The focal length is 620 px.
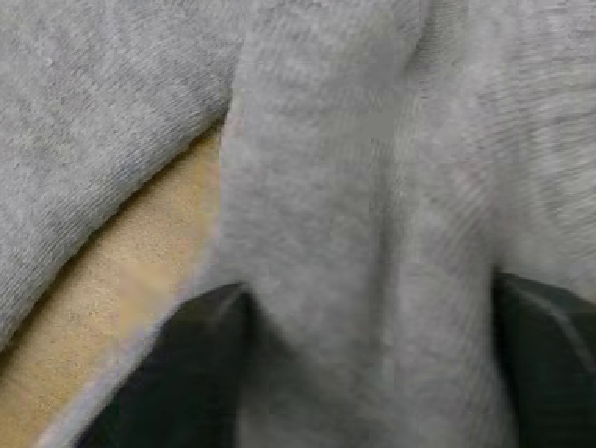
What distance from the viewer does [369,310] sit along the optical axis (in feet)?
0.312

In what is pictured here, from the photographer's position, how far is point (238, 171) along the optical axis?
10.0 cm

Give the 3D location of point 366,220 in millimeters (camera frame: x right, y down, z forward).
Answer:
(11, -1, 97)

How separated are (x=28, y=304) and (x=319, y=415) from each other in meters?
0.061

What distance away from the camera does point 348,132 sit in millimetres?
99

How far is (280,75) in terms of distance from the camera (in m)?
0.099

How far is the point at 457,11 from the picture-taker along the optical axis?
0.113 metres

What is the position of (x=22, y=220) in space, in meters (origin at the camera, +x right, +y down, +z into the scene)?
(-0.053, -0.001, 0.120)

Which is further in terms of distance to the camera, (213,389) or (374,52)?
(374,52)

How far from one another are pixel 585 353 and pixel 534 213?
1.49 inches

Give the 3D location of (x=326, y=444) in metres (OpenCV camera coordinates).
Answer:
(0.004, 0.034, 0.094)

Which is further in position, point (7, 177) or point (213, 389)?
point (7, 177)

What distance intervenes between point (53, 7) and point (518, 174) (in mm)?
100

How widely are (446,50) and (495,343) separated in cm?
5.3

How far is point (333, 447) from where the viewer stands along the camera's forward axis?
0.094 metres

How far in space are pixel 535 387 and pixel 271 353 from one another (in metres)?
0.039

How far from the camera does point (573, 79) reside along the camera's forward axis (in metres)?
0.108

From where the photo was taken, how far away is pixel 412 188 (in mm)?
100

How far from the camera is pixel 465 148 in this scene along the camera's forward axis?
10.1cm

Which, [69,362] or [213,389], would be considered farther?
[69,362]

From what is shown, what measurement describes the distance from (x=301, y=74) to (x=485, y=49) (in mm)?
36
